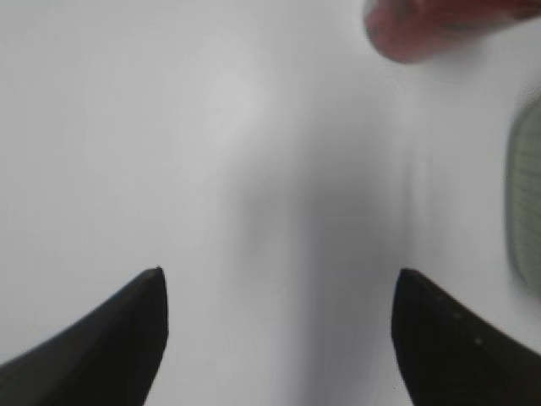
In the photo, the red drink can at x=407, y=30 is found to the right of the gripper.
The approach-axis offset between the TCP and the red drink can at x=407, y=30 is 134 millimeters.
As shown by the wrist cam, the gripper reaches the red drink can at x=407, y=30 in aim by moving up.
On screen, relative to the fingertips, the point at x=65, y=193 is higher.
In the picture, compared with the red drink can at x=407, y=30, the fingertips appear lower.
